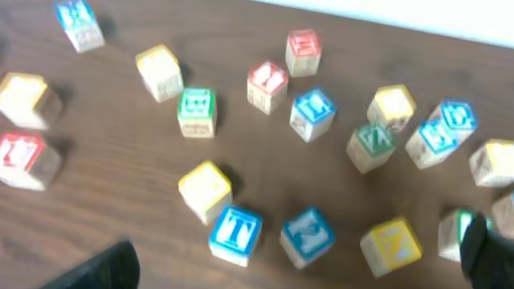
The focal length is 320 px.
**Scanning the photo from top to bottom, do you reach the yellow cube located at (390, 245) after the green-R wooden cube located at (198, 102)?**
yes

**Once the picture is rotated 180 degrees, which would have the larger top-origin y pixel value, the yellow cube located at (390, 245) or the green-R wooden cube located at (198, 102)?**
the green-R wooden cube

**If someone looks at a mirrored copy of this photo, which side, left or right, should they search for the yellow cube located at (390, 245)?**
left

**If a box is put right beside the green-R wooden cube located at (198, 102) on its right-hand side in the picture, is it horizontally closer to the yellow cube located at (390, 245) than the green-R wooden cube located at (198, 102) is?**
yes

